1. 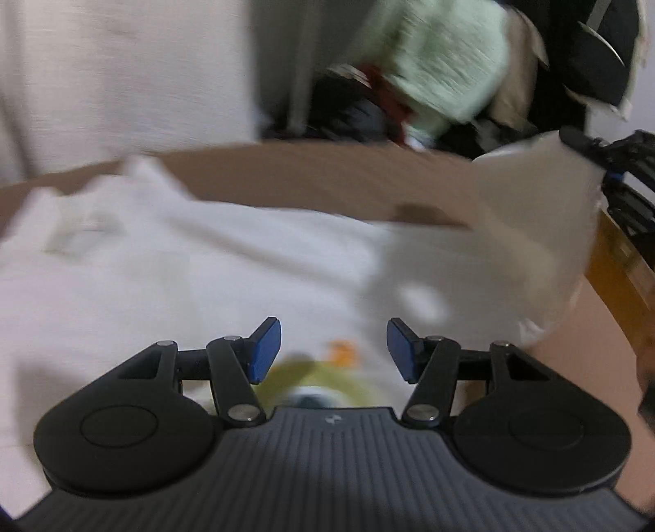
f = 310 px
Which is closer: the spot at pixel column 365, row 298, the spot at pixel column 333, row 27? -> spot at pixel column 365, row 298
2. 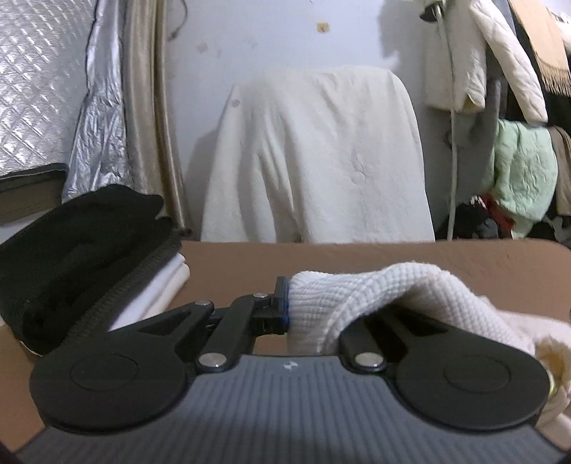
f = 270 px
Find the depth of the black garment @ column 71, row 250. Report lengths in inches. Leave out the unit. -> 12.2
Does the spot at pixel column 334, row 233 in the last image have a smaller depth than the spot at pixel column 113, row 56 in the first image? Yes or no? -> No.
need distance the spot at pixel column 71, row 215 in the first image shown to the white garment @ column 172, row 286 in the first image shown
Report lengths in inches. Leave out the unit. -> 6.0
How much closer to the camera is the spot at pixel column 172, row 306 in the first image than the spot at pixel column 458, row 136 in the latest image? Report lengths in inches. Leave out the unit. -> 26.3
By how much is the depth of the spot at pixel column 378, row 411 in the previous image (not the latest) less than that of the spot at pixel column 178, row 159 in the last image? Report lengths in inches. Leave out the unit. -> 49.5
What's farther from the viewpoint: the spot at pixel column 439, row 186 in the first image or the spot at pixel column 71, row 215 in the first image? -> spot at pixel column 439, row 186 in the first image
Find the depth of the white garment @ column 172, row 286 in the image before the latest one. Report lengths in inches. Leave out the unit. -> 7.8
